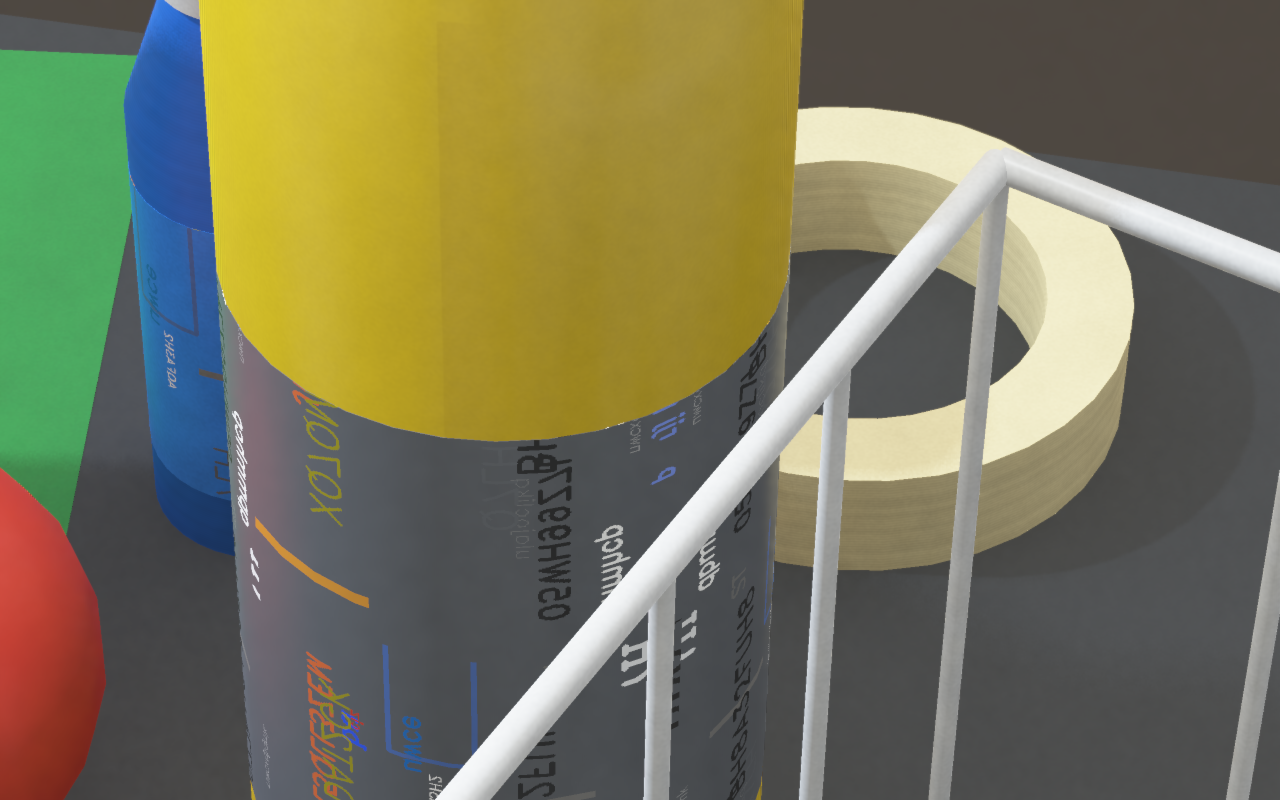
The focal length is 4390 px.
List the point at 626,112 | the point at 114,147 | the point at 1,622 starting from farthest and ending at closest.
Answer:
the point at 114,147 > the point at 1,622 > the point at 626,112

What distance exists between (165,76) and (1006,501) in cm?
18.4

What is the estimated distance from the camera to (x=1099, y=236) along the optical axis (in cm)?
87.5

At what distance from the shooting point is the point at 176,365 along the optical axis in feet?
2.664

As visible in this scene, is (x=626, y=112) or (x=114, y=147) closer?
(x=626, y=112)

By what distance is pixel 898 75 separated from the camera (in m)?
2.427

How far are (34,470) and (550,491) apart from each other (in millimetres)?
232

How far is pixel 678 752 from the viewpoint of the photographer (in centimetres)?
70.3

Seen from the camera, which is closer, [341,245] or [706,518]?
[706,518]

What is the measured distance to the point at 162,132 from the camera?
776mm

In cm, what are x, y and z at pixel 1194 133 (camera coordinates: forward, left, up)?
(239.5, -30.2, 14.5)

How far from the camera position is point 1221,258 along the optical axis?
1.986ft

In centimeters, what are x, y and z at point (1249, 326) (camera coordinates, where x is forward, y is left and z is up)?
(89.2, -12.4, 1.5)

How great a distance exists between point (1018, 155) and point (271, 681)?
6.44 inches

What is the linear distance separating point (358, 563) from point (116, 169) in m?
0.274

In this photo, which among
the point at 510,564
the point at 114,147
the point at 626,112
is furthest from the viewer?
the point at 114,147

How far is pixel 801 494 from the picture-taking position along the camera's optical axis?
2.716 feet

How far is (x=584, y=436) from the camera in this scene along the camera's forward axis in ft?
2.110

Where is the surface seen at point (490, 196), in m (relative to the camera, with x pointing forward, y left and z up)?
(0.609, 0.021, 0.028)

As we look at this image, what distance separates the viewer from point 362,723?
2.268ft

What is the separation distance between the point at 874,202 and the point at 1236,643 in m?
0.128

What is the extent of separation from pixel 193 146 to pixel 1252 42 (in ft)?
5.706

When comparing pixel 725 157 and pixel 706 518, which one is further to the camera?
pixel 725 157
